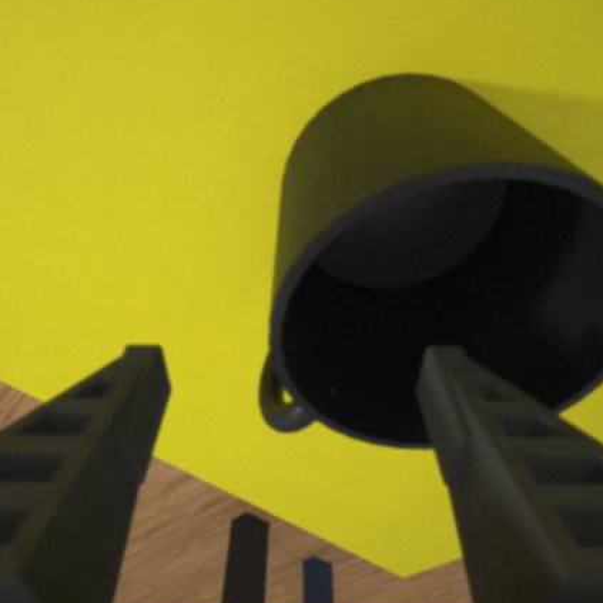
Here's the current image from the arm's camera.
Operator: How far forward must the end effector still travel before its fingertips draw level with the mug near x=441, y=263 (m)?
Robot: 0.083
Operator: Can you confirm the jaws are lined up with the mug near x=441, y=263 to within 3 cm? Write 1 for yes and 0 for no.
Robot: 0
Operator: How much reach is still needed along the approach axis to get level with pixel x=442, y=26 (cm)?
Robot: 8.6
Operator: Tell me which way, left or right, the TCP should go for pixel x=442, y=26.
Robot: right
